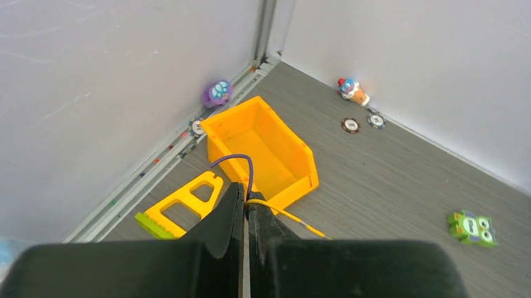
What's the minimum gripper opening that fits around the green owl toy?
Approximately 73 mm.
